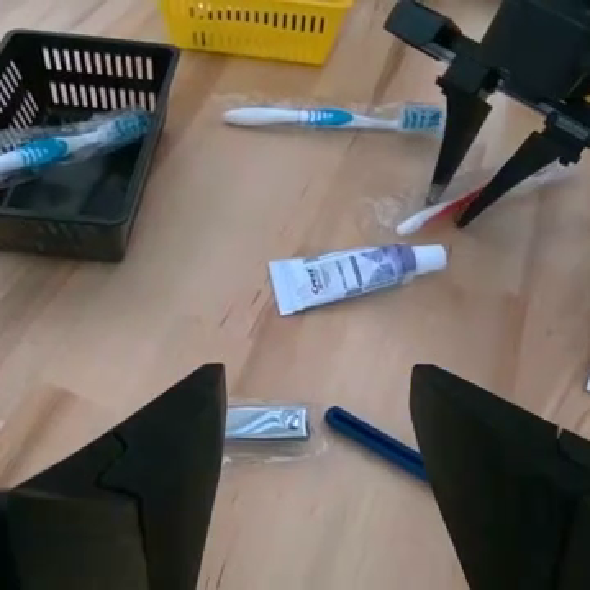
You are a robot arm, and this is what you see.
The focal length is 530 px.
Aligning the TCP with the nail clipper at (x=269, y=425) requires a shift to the left.
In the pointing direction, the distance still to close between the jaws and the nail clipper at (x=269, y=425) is 117 mm.
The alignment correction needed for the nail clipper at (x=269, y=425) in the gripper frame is 12 mm to the left and 85 mm down.
